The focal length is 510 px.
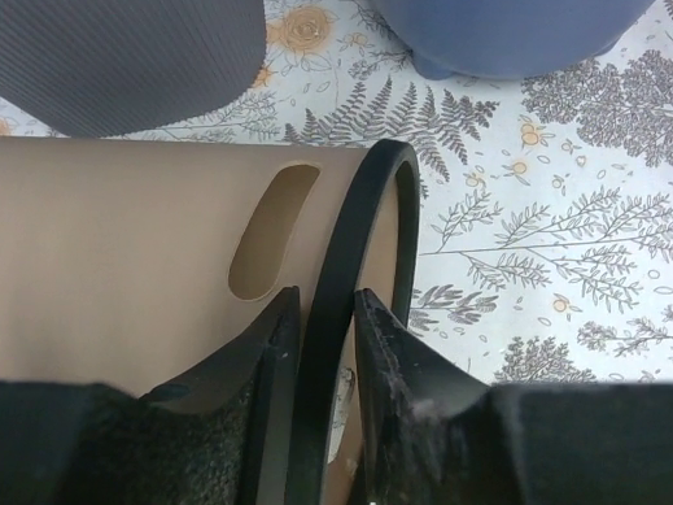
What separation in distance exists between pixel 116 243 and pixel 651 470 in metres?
0.171

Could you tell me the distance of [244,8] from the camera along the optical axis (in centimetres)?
34.1

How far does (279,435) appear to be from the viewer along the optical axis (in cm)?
11.2

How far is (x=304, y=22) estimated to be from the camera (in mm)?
405

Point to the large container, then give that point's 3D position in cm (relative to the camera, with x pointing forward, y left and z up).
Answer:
(68, 273), at (17.5, 9.3, -0.7)

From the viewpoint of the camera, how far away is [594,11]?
10.84 inches

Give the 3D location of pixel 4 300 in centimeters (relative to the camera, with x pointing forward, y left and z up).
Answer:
(17.9, 11.9, -1.7)

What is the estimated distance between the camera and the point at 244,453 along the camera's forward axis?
0.239 ft

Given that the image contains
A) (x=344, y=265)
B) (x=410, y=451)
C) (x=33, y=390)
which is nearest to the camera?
(x=33, y=390)

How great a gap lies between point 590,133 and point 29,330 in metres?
0.352

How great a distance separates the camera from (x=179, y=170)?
7.32 inches

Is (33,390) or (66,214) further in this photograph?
(66,214)

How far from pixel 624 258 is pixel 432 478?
0.325 metres

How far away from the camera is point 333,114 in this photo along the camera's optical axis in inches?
14.96

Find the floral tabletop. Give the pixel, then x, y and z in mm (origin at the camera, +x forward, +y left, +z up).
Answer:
(585, 247), at (332, -163, 4)

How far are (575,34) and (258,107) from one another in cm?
22.3

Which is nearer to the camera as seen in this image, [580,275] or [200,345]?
[200,345]

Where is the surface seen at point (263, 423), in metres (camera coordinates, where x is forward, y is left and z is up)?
(0.088, 0.013, -0.030)

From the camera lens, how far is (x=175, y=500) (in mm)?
52
